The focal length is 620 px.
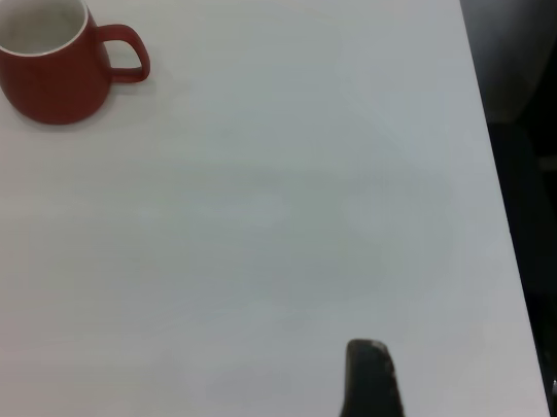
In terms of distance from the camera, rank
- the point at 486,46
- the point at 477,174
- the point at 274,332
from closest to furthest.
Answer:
1. the point at 274,332
2. the point at 477,174
3. the point at 486,46

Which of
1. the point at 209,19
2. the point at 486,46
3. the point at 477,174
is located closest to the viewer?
the point at 477,174

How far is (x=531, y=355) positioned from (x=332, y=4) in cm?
38.8

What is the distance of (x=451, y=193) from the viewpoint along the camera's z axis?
54.8 centimetres

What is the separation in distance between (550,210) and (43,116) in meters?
0.698

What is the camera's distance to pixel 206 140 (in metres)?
0.555

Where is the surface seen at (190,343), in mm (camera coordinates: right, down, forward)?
(-65, 101, 465)

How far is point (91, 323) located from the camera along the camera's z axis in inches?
18.36

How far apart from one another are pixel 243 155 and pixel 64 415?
252 millimetres

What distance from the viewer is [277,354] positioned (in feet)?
1.529

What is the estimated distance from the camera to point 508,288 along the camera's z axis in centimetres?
50.7

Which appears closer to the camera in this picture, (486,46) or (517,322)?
(517,322)

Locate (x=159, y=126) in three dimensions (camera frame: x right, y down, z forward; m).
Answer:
(-0.107, -0.074, 0.559)

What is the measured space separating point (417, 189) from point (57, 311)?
1.021 ft

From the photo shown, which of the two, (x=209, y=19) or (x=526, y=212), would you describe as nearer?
(x=209, y=19)

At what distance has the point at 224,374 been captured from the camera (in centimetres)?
45.6

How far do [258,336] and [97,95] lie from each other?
0.832ft

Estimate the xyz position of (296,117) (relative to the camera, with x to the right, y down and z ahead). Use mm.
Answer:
(16, -83, 575)

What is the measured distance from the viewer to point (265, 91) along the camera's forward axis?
1.929ft

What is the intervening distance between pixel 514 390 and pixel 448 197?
0.166 m

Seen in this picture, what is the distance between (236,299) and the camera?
19.09 inches

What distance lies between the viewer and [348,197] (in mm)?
538

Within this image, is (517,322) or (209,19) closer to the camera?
(517,322)
